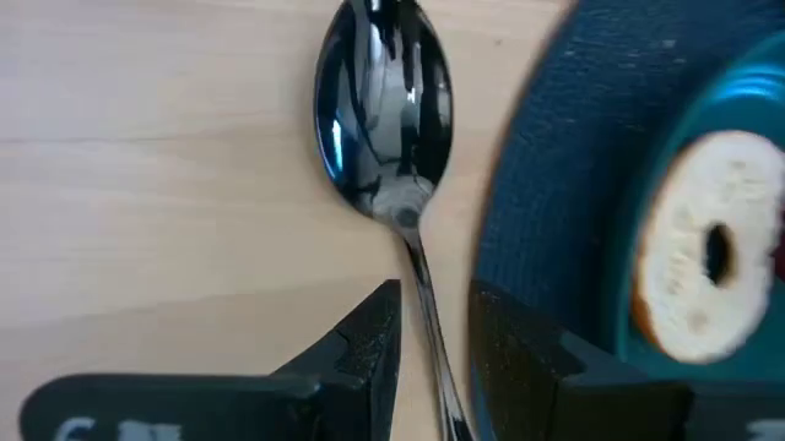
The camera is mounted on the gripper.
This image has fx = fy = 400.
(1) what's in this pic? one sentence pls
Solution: A shiny metal spoon lies on a light wooden surface below a black gripper, next to a dark blue round item and a teal dish holding a pale ring-shaped item.
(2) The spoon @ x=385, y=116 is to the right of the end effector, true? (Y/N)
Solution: N
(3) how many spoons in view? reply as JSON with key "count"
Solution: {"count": 1}
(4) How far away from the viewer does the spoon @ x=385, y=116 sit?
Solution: approximately 5.0 in
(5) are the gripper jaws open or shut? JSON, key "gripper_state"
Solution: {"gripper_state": "open"}
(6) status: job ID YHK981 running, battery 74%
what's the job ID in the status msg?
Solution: The job ID is YHK981.
